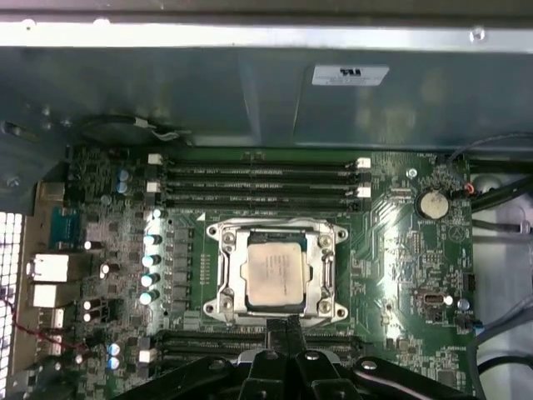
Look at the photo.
Determine whether the round coin battery at (433, 202) is narrower than 1 cm. Yes or no? Answer: No
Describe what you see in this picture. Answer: A green computer motherboard with a processor in its socket sits inside a metal case, with memory slots, a round battery and cables around it and a black gripper at the bottom edge.
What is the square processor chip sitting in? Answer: A metal-framed socket
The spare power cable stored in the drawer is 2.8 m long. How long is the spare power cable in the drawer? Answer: 2.8 m
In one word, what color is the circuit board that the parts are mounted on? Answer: Green
